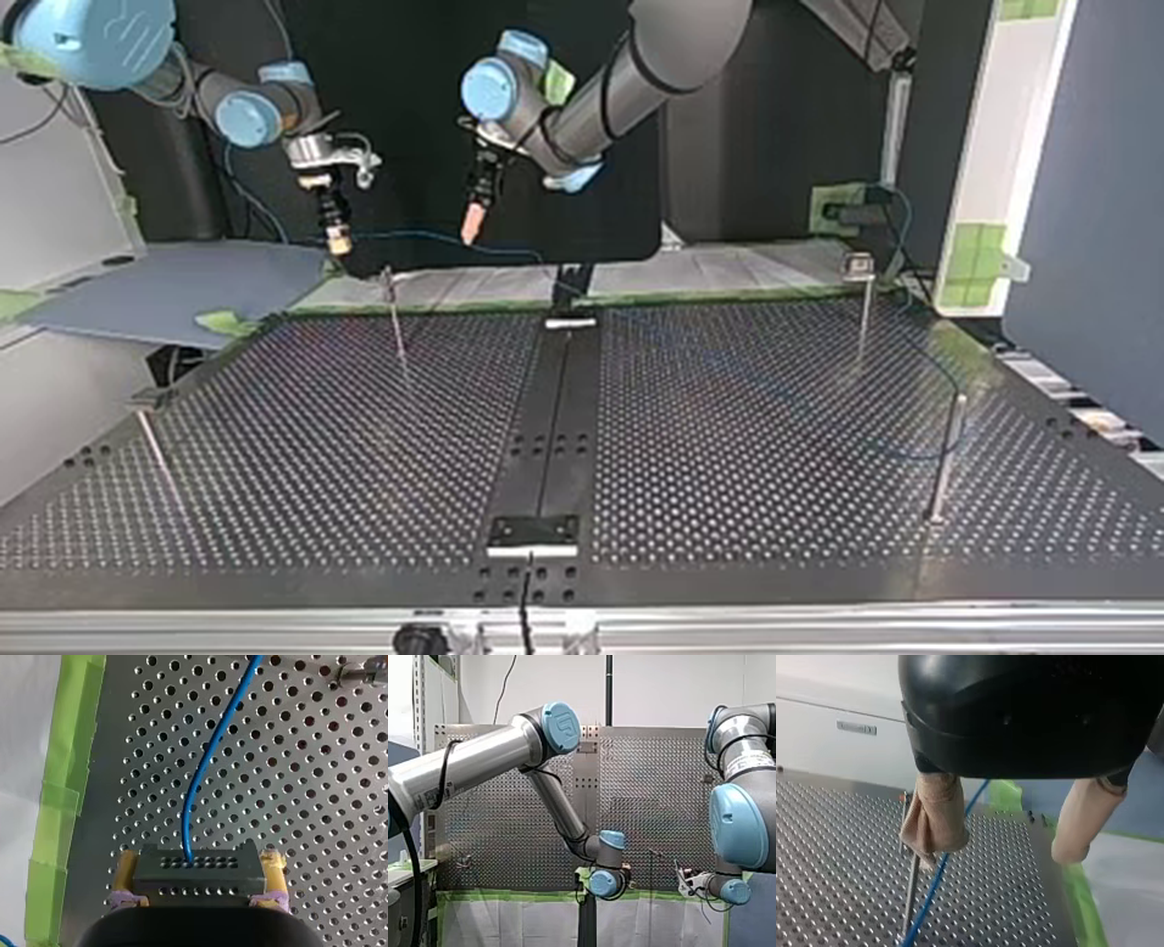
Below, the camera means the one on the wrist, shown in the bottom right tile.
Query: Out of the post at (911, 886) and the spot at (780, 733), which one is the farther away?
(a) the spot at (780, 733)
(b) the post at (911, 886)
Result: a
Query: the spot at (861, 723) vs the spot at (885, 851), which is further away
(a) the spot at (885, 851)
(b) the spot at (861, 723)
Result: b
Query: Which is the more faraway one, the spot at (821, 763) or the spot at (1149, 856)?
(a) the spot at (1149, 856)
(b) the spot at (821, 763)
Result: b
Query: In this photo, does the spot at (797, 702) lie less than 80 cm from the point the shot was taken from?
(a) Yes
(b) No
Result: b
Query: How far does the spot at (987, 903) lie from the point of view of this shot?
(a) 47 cm
(b) 28 cm
Result: a
Query: I need the actual distance from the post at (911, 886) to the spot at (1149, 856), not the on-screen one.
(a) 27 cm
(b) 52 cm
Result: b
